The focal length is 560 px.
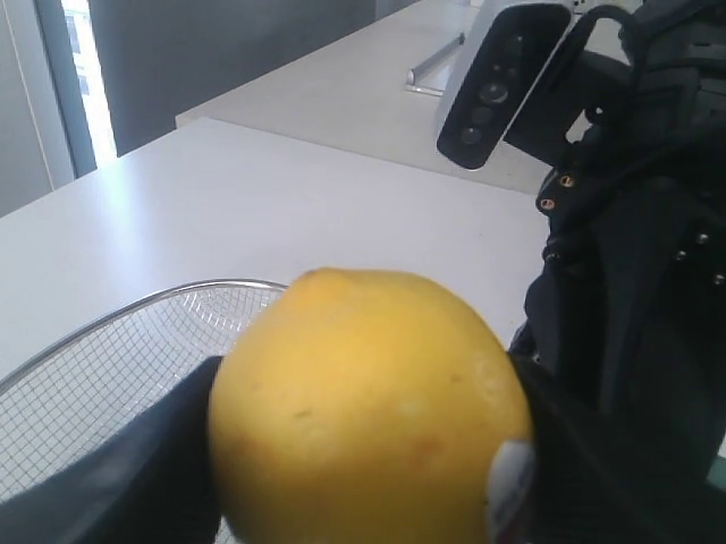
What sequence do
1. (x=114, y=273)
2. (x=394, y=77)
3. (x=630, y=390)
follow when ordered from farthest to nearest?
1. (x=394, y=77)
2. (x=114, y=273)
3. (x=630, y=390)

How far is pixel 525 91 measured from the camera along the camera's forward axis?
19.1 cm

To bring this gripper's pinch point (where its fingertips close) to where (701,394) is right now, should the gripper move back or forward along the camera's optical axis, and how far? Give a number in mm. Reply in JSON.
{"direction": "forward", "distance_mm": 30}

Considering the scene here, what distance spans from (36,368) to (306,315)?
1.059 feet

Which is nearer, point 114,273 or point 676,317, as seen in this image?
point 676,317

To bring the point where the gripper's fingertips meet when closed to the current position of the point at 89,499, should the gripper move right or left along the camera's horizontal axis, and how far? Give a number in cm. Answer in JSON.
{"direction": "left", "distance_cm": 3.4}

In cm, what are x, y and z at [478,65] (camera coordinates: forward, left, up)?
(18.5, -3.8, 6.0)

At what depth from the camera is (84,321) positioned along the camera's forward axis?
18.67 inches

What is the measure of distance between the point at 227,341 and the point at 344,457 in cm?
35.2

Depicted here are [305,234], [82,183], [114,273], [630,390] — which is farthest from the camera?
[82,183]

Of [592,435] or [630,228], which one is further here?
[630,228]

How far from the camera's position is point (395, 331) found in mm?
90

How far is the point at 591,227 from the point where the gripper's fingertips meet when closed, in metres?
0.102

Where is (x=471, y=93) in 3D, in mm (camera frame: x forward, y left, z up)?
(190, -37, 52)

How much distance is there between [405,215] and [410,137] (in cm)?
26.1

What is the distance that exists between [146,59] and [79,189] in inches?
21.71

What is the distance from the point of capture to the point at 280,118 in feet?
3.026

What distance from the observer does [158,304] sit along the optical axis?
1.312 ft

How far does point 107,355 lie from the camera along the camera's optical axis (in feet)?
1.245

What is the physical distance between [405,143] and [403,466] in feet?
2.630

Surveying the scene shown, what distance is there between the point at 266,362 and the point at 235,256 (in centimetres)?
48.8

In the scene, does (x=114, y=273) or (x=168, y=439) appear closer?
(x=168, y=439)

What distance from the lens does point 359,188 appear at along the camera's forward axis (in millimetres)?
707

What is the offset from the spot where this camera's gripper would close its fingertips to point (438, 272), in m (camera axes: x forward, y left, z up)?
(0.438, -0.075, 0.006)

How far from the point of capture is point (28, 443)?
34.1 centimetres

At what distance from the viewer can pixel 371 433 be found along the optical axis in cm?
8.1

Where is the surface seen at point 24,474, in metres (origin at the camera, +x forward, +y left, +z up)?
(0.334, 0.200, -0.135)
